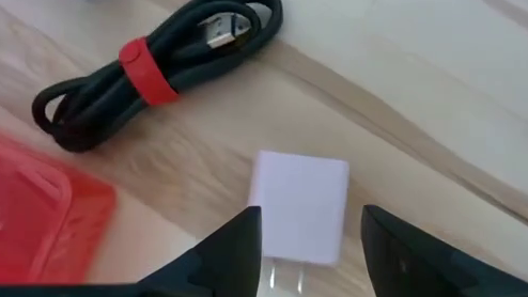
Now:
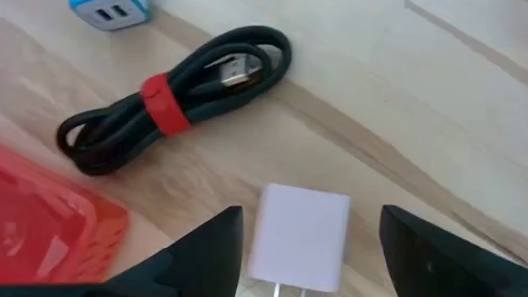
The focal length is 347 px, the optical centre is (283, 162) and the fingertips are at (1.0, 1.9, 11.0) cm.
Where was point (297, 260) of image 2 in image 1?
[293, 231]
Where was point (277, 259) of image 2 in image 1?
[275, 233]
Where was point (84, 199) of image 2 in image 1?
[67, 176]
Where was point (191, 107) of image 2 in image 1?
[175, 72]
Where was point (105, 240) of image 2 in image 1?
[91, 218]
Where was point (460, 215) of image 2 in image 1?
[466, 178]
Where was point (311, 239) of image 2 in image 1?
[308, 209]
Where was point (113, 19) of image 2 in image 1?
out of view
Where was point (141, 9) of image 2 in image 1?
out of view
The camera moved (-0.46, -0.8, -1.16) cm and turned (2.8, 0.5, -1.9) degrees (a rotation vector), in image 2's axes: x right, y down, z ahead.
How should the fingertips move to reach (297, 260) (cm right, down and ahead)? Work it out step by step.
Match in image 1: (293, 231)
Lens distortion: small
With the camera's turn undone = (293, 231) rotated by (-2.8, -0.5, 1.9) degrees = (287, 249)
Parallax in y = 249 - 260 = -11 px
Pixels from centre = 249 - 162 = 87 px
Depth = (focal length * move down - pixels from centre * move ahead) / parallax = (347 * (-0.8) - 87 * (-1.16)) / (-11) = (-277.6 - (-100.92)) / (-11) = -176.68 / (-11) = 16.1 cm
Right of the camera = (x - centre x) * depth / focal length = (297 - 283) * 16.1 / 347 = 0.6 cm
Down from the camera = (y - centre y) * depth / focal length = (260 - 162) * 16.1 / 347 = 4.5 cm
Offset = (right, down, depth) - fingertips = (0.6, 4.5, 16.1) - (1.0, 1.9, 11.0) = (-0.4, 2.6, 5.1) cm
Would closing now pinch that exact spot? no
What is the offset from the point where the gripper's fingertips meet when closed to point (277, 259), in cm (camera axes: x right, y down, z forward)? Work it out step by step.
Match in image 1: (275, 233)
Lens distortion: small
With the camera's turn undone = (275, 233) rotated by (-2.8, -0.5, 1.9) degrees = (269, 251)
Parallax in x = 269 - 277 = -8 px, too small to triangulate
Depth by eye ~ 16.1 cm
Right of the camera = (x - centre x) * depth / focal length = (277 - 283) * 16.1 / 347 = -0.3 cm
Down from the camera = (y - centre y) * depth / focal length = (259 - 162) * 16.1 / 347 = 4.5 cm
Offset = (right, down, depth) - fingertips = (-0.3, 4.5, 16.1) - (1.0, 1.9, 11.0) = (-1.3, 2.6, 5.1) cm
Would closing now pinch that exact spot? no
